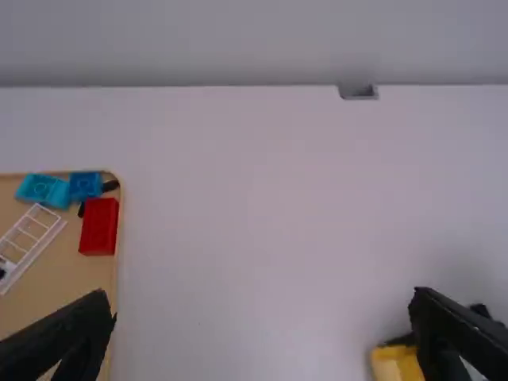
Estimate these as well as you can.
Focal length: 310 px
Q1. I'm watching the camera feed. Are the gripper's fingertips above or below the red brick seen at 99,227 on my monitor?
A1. below

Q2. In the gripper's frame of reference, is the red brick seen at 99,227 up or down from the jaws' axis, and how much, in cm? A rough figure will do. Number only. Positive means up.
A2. -12

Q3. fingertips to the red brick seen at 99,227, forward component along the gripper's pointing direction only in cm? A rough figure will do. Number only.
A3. 23

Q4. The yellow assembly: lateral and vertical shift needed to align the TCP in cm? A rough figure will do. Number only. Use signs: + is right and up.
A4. [13, -21]

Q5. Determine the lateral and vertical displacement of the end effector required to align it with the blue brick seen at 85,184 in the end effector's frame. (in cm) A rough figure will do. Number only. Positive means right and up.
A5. [-21, -8]

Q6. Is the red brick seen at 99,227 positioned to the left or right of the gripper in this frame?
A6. left

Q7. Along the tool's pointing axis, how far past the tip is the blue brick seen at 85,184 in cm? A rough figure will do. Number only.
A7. 27

